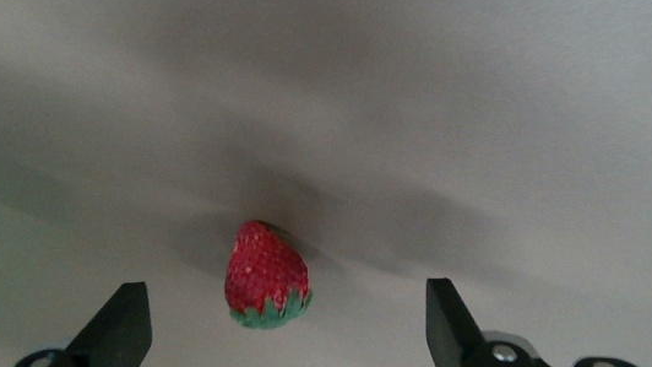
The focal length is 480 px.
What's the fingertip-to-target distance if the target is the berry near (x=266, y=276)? 0.016 m
